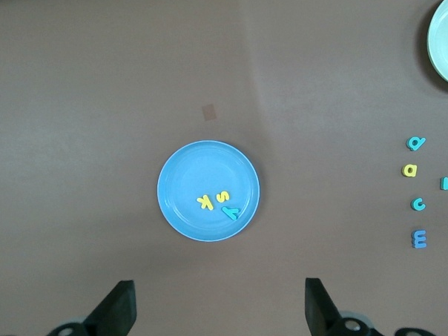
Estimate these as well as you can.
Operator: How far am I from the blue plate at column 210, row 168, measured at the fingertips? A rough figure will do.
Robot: 16 in
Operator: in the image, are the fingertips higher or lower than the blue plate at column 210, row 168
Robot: lower
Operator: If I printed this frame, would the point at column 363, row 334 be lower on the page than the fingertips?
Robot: yes
